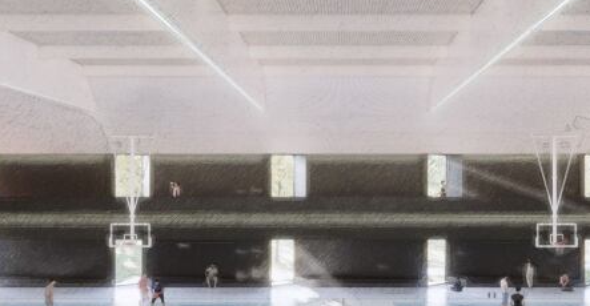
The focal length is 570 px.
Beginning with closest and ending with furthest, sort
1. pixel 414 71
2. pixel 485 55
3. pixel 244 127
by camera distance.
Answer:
1. pixel 485 55
2. pixel 414 71
3. pixel 244 127

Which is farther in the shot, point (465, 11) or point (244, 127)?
point (244, 127)

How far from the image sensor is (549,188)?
22.4 metres

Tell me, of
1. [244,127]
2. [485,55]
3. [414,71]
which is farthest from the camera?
[244,127]

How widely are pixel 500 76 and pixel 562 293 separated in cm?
986

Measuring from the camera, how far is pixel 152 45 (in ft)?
50.5

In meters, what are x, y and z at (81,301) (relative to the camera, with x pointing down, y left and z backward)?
(5.35, 7.62, -20.99)

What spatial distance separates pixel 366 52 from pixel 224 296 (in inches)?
445

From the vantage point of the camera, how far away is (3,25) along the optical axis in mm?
12509

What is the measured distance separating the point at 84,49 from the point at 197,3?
7752mm

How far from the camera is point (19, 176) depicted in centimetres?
2441

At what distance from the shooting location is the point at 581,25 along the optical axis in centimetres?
1108

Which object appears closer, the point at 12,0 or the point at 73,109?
the point at 12,0

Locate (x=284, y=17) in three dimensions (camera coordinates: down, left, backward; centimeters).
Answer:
(-284, 20, -1203)

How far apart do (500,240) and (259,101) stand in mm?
11941

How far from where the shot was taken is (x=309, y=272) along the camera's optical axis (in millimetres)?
23240

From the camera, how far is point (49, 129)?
74.0 ft

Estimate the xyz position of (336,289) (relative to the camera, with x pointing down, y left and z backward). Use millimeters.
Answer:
(5428, -1665, -22414)

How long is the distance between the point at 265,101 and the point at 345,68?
135 inches

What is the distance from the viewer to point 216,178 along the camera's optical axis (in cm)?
2346

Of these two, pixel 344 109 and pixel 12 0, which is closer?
pixel 12 0

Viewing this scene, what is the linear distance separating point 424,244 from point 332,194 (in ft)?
14.1

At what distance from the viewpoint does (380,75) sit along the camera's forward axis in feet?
57.7
